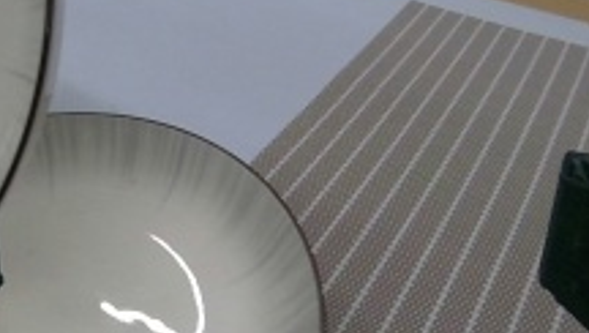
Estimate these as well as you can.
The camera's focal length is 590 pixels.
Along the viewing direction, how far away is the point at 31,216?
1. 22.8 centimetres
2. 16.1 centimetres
1
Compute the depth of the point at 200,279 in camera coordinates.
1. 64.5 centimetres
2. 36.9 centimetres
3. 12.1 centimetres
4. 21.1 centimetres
4
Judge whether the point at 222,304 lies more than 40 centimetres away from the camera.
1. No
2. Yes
1
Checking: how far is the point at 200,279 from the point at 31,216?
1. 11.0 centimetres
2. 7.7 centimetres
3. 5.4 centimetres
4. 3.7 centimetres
2
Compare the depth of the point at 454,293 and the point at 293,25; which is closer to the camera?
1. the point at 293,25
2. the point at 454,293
2
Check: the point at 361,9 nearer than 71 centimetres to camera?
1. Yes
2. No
1
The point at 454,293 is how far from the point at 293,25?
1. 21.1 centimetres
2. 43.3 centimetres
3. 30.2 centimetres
1
